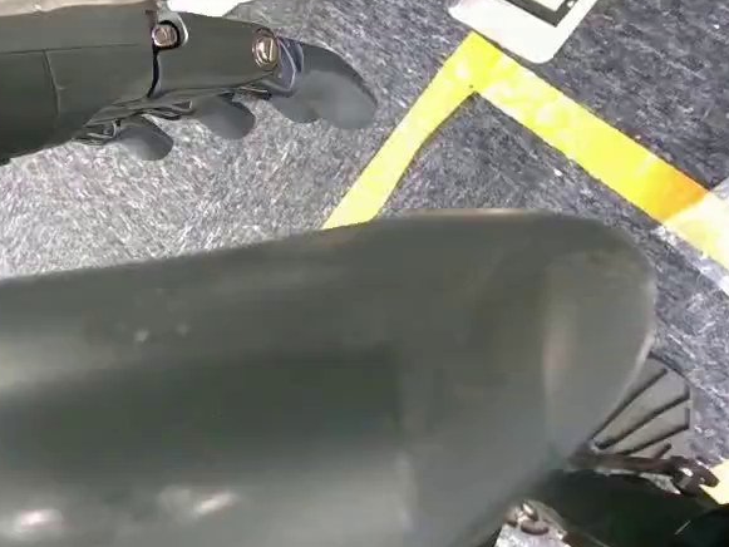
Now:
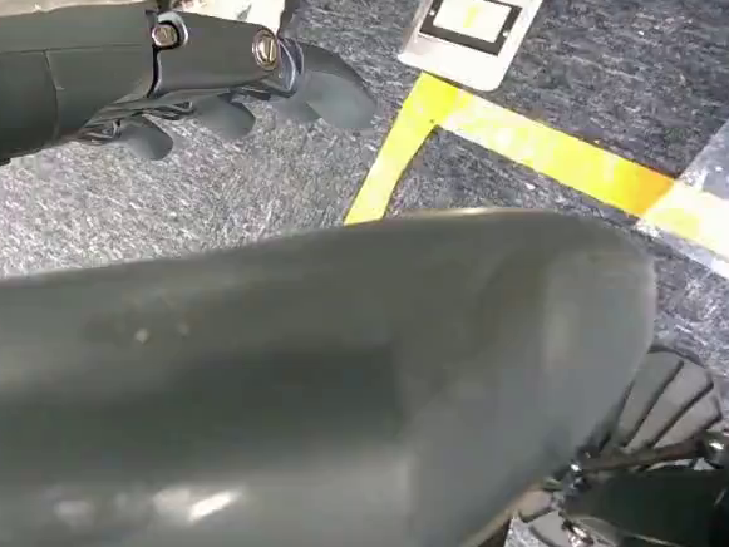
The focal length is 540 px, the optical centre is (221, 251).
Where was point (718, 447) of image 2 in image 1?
[687, 473]
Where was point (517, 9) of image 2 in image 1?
out of view
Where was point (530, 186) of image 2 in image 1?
[557, 172]
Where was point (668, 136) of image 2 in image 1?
[714, 143]
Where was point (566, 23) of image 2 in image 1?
[639, 2]
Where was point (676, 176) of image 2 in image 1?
[711, 187]
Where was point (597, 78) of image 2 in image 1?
[656, 69]
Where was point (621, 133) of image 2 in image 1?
[666, 132]
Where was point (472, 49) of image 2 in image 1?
[531, 15]
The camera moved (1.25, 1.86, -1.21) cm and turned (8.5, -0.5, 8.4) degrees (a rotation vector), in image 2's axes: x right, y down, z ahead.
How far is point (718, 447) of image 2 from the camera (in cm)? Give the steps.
Match in image 1: (687, 473)
Lens distortion: too large to triangulate
Depth by eye: about 27.7 cm
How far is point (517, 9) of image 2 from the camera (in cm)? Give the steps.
Match in image 1: out of view, so can't triangulate
Depth by eye: about 55.4 cm
